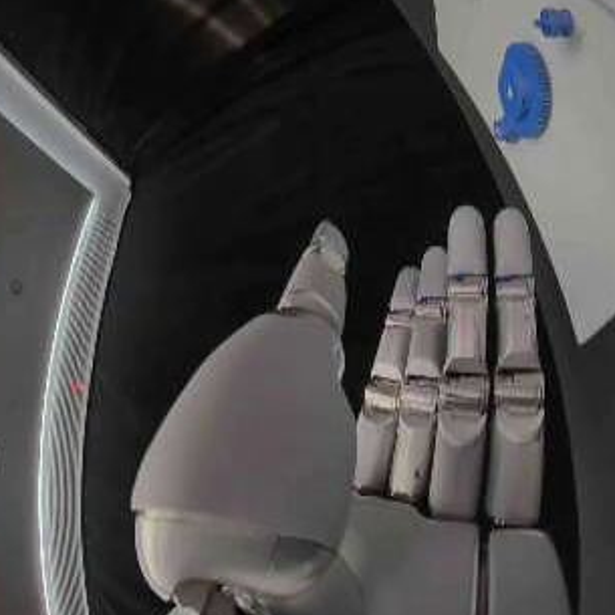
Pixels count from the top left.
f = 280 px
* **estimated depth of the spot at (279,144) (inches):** 43.7
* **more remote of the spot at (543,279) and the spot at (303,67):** spot at (303,67)
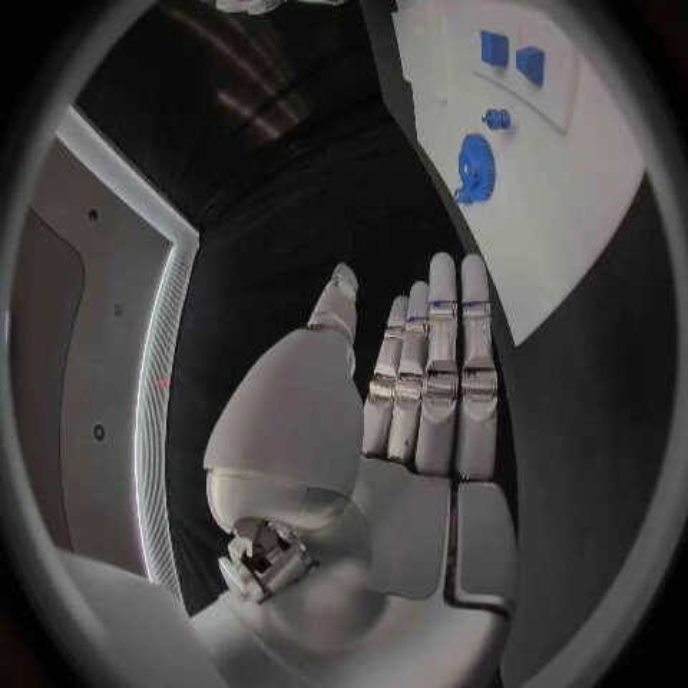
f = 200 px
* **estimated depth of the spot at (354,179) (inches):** 37.5
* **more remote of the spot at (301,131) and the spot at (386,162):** spot at (301,131)
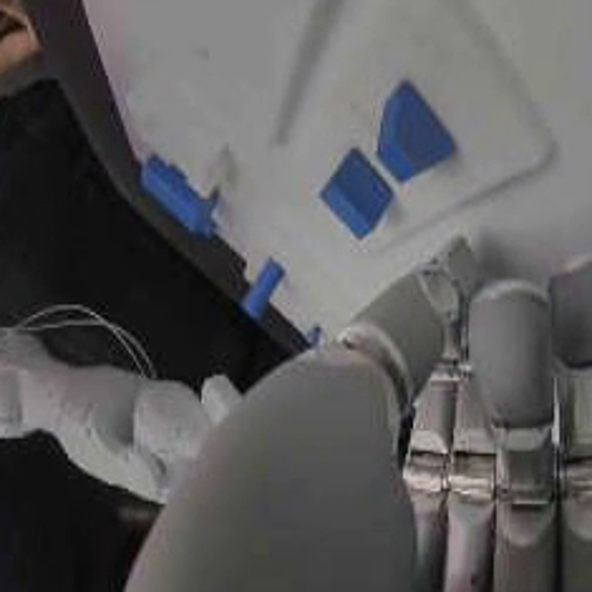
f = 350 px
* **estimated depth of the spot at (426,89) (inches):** 3.4
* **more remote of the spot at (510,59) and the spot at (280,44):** spot at (280,44)
